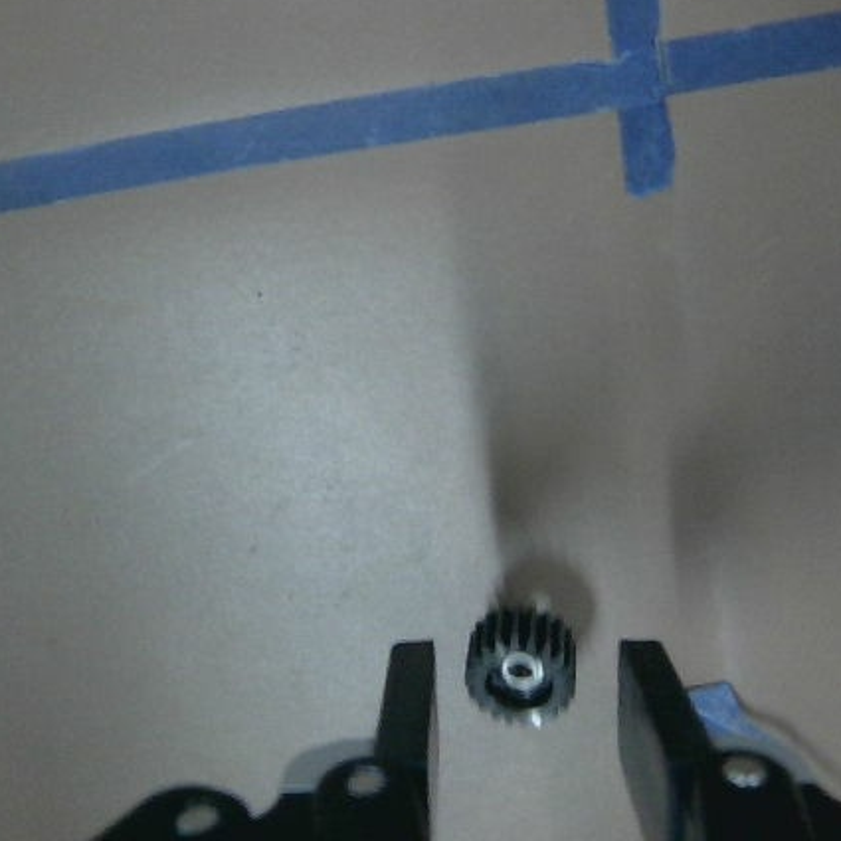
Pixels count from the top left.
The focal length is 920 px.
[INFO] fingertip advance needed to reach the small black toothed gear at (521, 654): 2 centimetres
